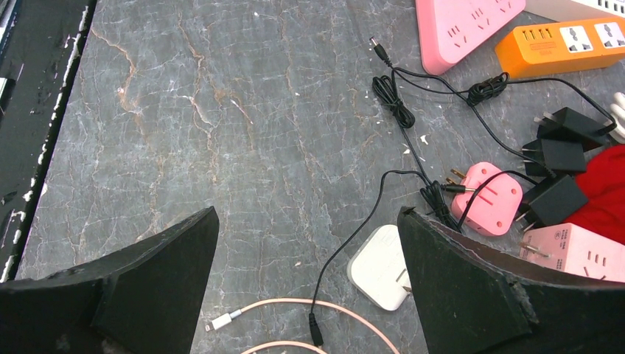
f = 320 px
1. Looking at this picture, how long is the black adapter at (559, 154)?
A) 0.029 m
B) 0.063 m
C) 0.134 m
B
